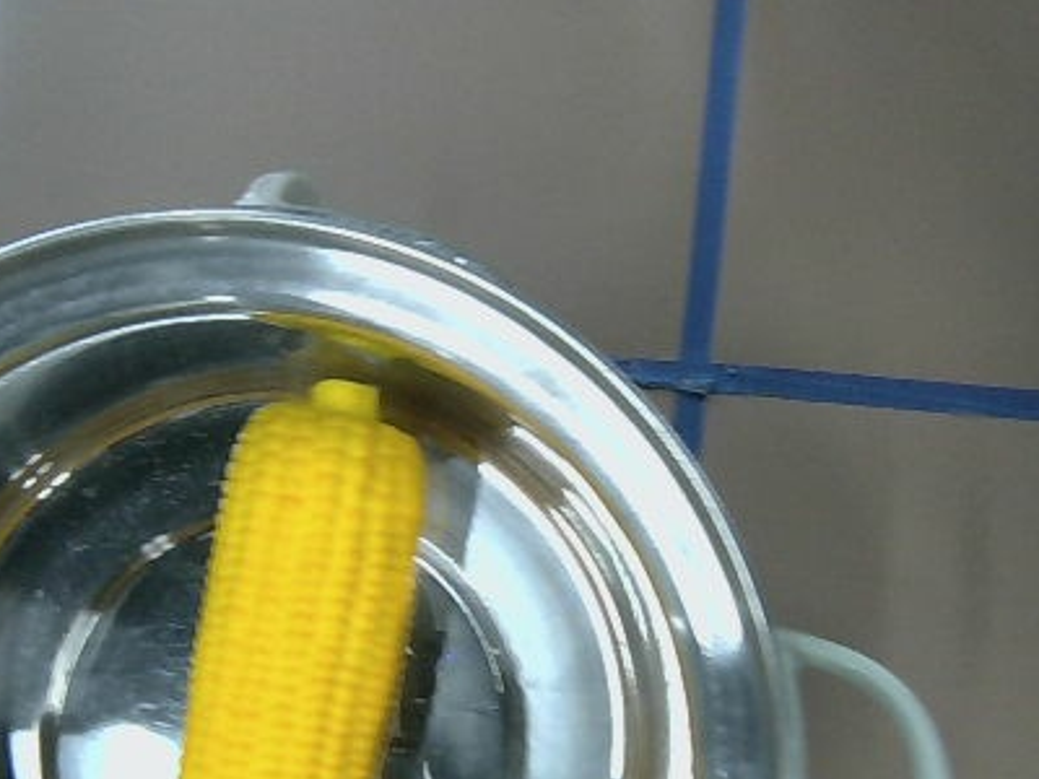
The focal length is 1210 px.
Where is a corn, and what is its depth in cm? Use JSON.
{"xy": [305, 619], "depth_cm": 27.5}
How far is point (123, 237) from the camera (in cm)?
25.7
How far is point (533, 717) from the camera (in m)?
0.335
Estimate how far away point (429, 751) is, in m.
0.342
